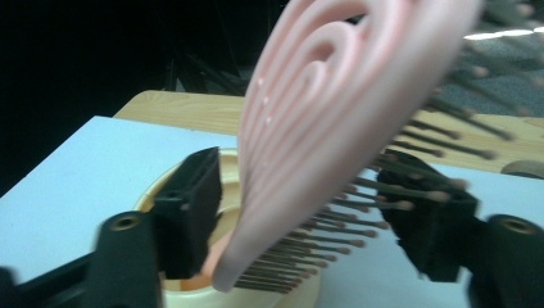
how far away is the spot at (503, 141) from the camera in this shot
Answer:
Approximately 26.7 cm.
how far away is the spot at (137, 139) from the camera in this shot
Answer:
Approximately 36.9 cm.
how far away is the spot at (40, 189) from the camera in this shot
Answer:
Approximately 34.3 cm.
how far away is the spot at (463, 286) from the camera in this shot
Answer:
Approximately 17.7 cm.
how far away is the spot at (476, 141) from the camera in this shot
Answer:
Approximately 27.5 cm.
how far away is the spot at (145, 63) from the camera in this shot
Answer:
Approximately 123.9 cm.
